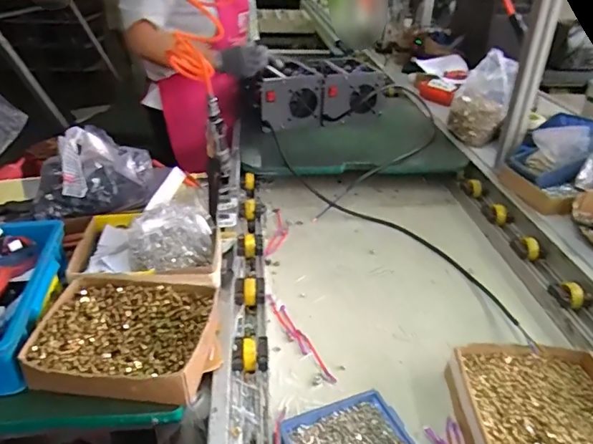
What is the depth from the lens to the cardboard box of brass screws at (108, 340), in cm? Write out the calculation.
Opposite edges: (25, 343), (221, 363)
True size across the view ≈ 26.8 cm
Size in the image = √((221 - 25)² + (363 - 343)²) = 197 px
Focal length ≈ 480 px
Distance from the camera = focal length · true size / size in the image = 480 · 26.8 / 197 = 65.3 cm
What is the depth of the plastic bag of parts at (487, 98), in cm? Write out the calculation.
Opposite edges: (512, 59), (458, 139)
True size across the view ≈ 27.1 cm
Size in the image = √((512 - 458)² + (139 - 59)²) = 97 px
Distance from the camera = focal length · true size / size in the image = 480 · 27.1 / 97 = 134.1 cm
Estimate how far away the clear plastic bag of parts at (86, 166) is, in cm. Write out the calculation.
Opposite edges: (40, 174), (154, 174)
True size across the view ≈ 22.1 cm
Size in the image = 154 - 40 = 114 px
Distance from the camera = focal length · true size / size in the image = 480 · 22.1 / 114 = 93.1 cm
